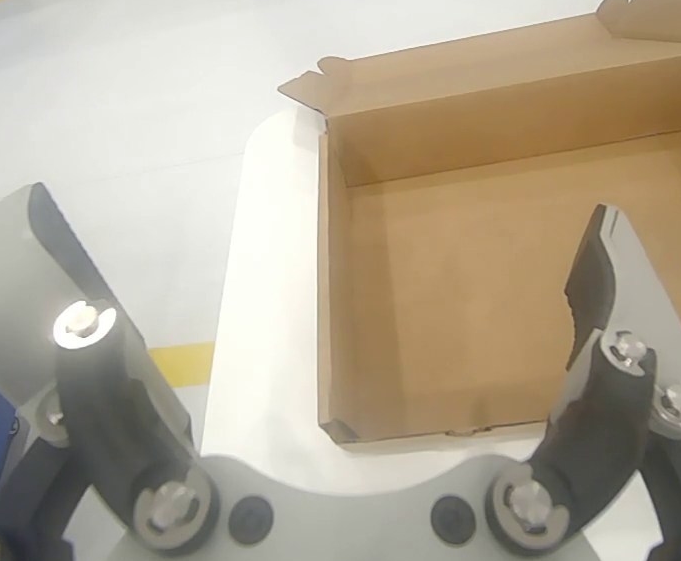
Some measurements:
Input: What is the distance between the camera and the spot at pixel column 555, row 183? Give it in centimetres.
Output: The camera sees the spot at pixel column 555, row 183 at a depth of 36.3 cm.
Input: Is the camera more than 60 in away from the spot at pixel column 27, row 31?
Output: Yes.
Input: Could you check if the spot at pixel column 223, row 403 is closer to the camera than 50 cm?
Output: Yes.
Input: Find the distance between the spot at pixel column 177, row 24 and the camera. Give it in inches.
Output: The spot at pixel column 177, row 24 sits 81.7 in from the camera.
